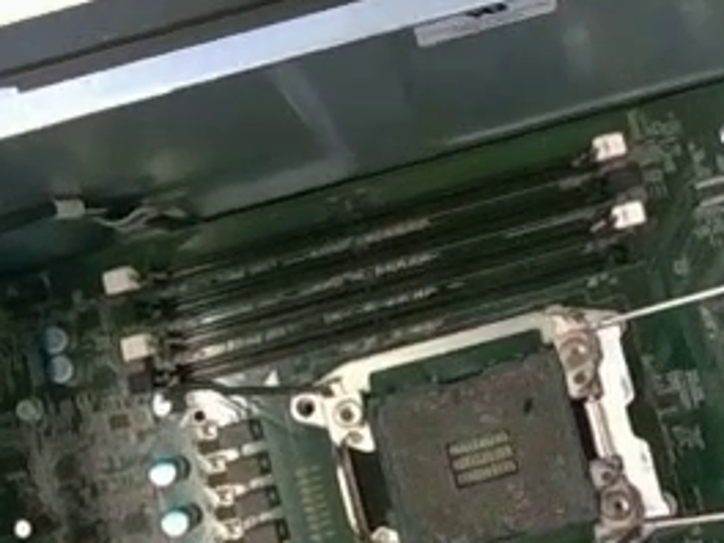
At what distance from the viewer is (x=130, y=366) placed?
325mm

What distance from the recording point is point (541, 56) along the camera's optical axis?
0.859 ft

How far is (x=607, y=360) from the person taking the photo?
1.025 feet

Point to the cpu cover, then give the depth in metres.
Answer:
(714, 401), 0.315 metres

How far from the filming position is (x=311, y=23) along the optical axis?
7.33 inches

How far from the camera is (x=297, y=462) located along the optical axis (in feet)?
1.08

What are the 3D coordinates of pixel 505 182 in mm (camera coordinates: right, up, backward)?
(44, 27, -327)

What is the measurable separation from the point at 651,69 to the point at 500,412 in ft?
0.35

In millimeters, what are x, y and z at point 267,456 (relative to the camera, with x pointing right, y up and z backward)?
(-28, -55, -328)

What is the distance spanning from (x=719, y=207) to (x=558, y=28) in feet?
0.35

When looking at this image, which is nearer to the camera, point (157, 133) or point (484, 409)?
point (157, 133)

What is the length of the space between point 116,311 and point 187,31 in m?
0.15

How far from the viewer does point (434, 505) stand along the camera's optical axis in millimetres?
320

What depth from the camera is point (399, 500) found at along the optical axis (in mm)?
321

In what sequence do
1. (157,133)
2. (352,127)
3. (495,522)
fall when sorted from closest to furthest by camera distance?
1. (157,133)
2. (352,127)
3. (495,522)

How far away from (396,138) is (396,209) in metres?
0.03

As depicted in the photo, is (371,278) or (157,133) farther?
(371,278)

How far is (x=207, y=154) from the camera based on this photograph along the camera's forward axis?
11.17 inches
